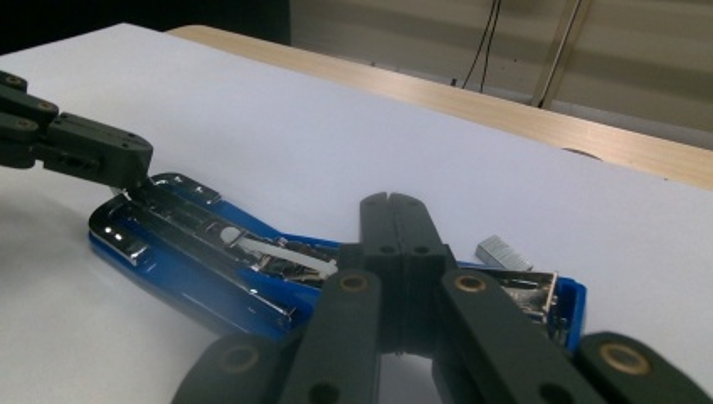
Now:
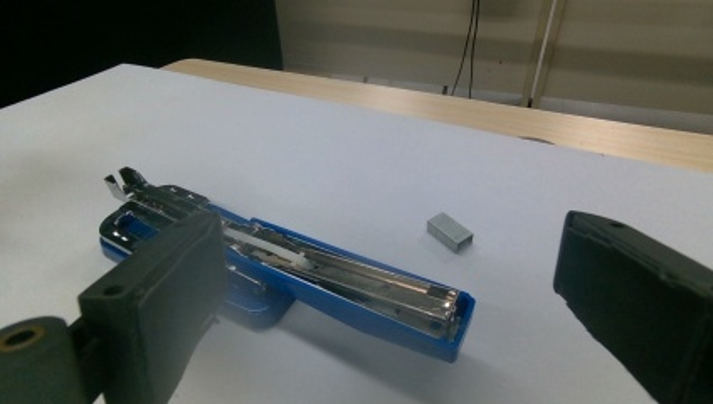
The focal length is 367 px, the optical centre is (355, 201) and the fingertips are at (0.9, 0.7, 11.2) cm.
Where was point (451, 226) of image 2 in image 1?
[506, 253]
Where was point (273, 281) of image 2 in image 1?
[300, 304]
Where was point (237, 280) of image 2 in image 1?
[257, 305]
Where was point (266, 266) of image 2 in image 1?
[292, 283]
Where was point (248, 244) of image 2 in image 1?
[272, 258]
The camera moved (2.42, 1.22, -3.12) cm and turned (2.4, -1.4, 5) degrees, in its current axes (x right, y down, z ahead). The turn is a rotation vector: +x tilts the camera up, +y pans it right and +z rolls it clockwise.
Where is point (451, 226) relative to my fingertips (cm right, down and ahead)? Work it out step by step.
In image 1: (506, 253)
Lens distortion: small
Corrected for the turn = (506, 253) rotated by (-2.4, 1.4, -5) degrees = (522, 255)
Shift in x = 522 − 451 = 71 px
Pixels from centre = 522 − 355 = 167 px
Depth = (focal length × move right − pixels from centre × move ahead) ÷ shift = (367 × 2.42 − 167 × (-3.12)) ÷ 71 = (888.14 − (-521.04)) ÷ 71 = 1409.18 ÷ 71 = 19.8 cm
Right of the camera = (x − centre x) × depth ÷ focal length = (451 − 355) × 19.8 ÷ 367 = 5.2 cm
Down from the camera = (y − centre y) × depth ÷ focal length = (226 − 201) × 19.8 ÷ 367 = 1.3 cm
From the fingertips = (right, down, depth) − fingertips = (5.2, 1.3, 19.8) − (0.9, 0.7, 11.2) = (4.3, 0.6, 8.6) cm
If I closed now, would that point be between the fingertips? no
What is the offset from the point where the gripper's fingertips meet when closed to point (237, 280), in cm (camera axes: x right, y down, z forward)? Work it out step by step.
In image 1: (257, 305)
Lens distortion: small
Corrected for the turn = (257, 305) rotated by (-2.4, 1.4, -5) degrees = (275, 329)
Shift in y = 329 − 280 = 49 px
Pixels from centre = 329 − 201 = 128 px
Depth = (focal length × move down − pixels from centre × move ahead) ÷ shift = (367 × 1.22 − 128 × (-3.12)) ÷ 49 = (447.74 − (-399.36)) ÷ 49 = 847.1 ÷ 49 = 17.3 cm
Right of the camera = (x − centre x) × depth ÷ focal length = (237 − 355) × 17.3 ÷ 367 = -5.6 cm
Down from the camera = (y − centre y) × depth ÷ focal length = (280 − 201) × 17.3 ÷ 367 = 3.7 cm
From the fingertips = (right, down, depth) − fingertips = (-5.6, 3.7, 17.3) − (0.9, 0.7, 11.2) = (-6.5, 3.0, 6.1) cm
If I closed now, would that point be between the fingertips? no
